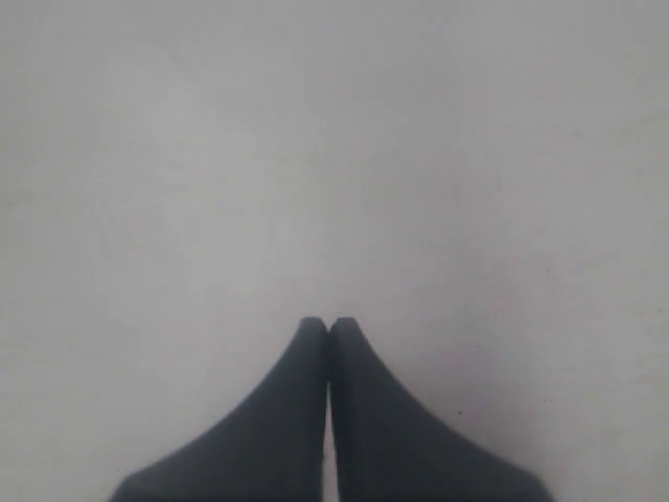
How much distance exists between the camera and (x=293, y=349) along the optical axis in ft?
0.317

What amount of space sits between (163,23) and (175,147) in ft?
0.300

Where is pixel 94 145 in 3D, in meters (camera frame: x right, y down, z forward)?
(-0.143, -0.050, 0.312)

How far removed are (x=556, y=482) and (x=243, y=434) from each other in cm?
20.3

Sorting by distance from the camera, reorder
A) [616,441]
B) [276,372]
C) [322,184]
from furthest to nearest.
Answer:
[322,184]
[616,441]
[276,372]

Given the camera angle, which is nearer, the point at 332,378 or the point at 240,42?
the point at 332,378

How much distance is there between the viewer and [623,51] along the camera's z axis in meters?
0.278

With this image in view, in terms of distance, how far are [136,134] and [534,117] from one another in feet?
0.746

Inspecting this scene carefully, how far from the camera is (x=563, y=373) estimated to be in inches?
9.18

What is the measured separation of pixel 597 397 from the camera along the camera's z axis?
0.228 meters

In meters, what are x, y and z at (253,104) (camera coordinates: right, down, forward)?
(-0.047, -0.074, 0.305)

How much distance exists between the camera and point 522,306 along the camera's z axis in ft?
0.804

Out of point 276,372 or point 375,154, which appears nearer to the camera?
point 276,372

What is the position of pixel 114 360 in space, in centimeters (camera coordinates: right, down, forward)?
(-11.3, 6.8, 26.9)

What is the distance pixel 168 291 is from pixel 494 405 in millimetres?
173

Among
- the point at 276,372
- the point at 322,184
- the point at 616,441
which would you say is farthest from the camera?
the point at 322,184

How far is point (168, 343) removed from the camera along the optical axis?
267mm

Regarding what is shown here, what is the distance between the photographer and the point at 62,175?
0.309 meters

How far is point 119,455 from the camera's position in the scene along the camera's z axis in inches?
9.98

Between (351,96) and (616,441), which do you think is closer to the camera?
(616,441)

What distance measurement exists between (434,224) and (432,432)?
202 mm

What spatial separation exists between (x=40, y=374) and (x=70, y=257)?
2.49 inches

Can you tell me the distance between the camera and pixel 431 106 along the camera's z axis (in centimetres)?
28.6
